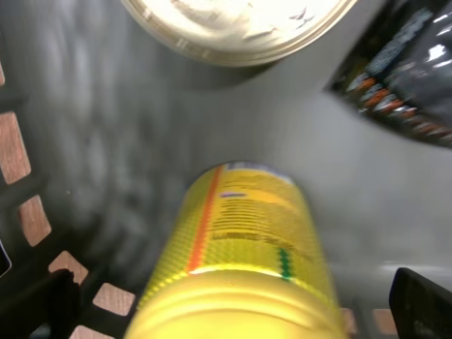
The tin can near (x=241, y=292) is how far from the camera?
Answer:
6.5 centimetres.
